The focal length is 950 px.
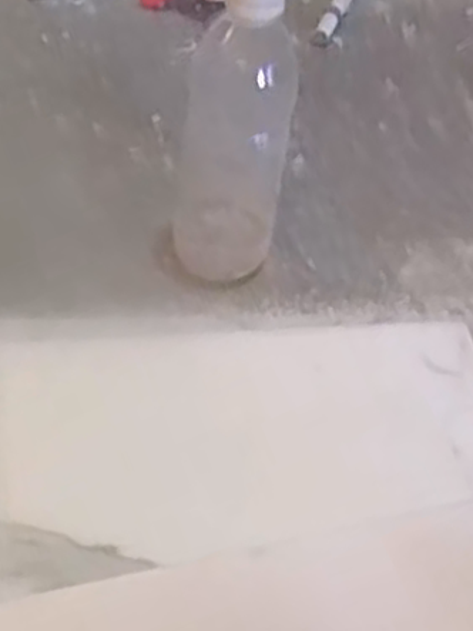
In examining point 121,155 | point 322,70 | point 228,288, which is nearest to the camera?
point 228,288

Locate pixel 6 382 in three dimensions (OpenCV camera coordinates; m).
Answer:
(-0.132, 0.038, 0.536)

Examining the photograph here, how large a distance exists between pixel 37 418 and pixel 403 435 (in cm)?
21.1

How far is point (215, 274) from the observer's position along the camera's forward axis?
2.114 ft

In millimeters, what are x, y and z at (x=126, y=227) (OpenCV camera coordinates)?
(-77, -61, 666)

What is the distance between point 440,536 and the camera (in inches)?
17.16

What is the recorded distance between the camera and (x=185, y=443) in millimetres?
526

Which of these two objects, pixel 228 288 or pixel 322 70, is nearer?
pixel 228 288

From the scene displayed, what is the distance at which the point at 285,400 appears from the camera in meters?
0.555

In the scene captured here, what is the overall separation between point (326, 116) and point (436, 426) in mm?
316

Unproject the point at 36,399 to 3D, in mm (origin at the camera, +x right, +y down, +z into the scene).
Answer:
(-113, 47, 530)

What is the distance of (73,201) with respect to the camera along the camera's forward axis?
2.239ft

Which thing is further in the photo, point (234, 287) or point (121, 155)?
point (121, 155)

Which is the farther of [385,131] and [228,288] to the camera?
[385,131]

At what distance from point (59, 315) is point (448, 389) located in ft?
0.798

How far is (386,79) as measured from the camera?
0.825m

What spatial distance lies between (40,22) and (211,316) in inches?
13.82

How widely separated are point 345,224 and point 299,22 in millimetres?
254

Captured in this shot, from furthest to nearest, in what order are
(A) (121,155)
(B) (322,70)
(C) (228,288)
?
(B) (322,70) > (A) (121,155) > (C) (228,288)

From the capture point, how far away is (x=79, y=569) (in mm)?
473

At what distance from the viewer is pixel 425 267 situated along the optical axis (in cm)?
69.0

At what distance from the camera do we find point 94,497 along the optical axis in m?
0.500

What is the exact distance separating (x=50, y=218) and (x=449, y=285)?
282mm
